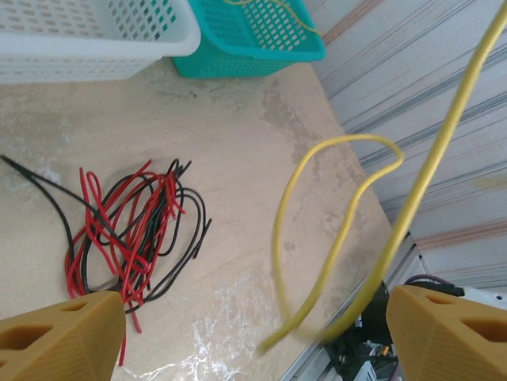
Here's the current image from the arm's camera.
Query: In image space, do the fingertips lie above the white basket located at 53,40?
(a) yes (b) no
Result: b
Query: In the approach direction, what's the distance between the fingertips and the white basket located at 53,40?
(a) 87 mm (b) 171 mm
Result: b
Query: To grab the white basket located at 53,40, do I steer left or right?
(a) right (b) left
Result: b
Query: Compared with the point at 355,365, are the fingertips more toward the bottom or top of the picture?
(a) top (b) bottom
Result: a
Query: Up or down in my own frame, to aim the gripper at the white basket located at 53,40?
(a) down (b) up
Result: b
